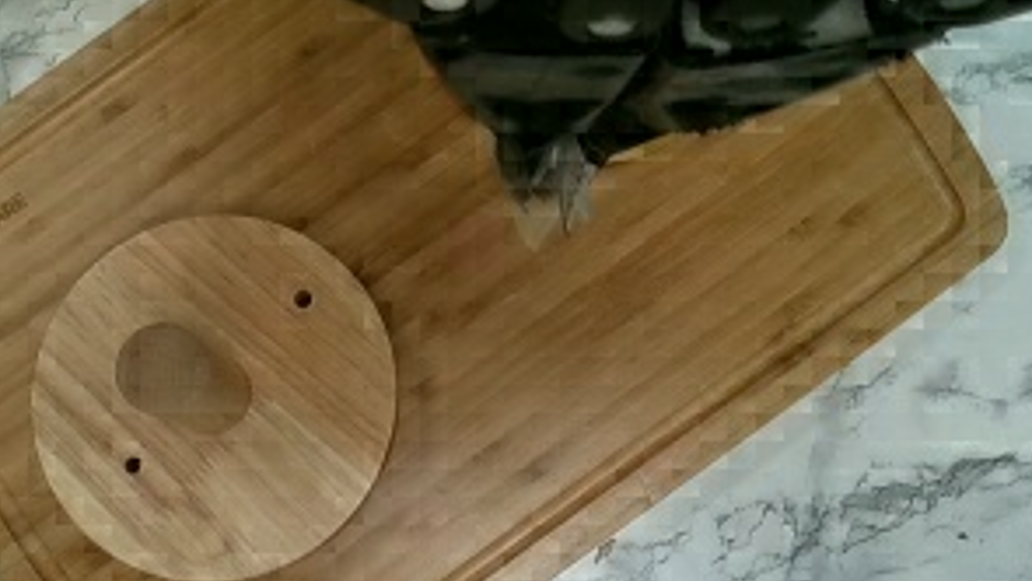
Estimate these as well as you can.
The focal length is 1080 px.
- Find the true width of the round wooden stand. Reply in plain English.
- roughly 5 inches
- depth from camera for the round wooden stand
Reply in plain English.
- I'd say 14 inches.
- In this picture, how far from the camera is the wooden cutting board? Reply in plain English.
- It's roughly 17 inches from the lens.
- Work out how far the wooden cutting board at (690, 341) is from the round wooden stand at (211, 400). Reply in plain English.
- Straight line: 7 inches.
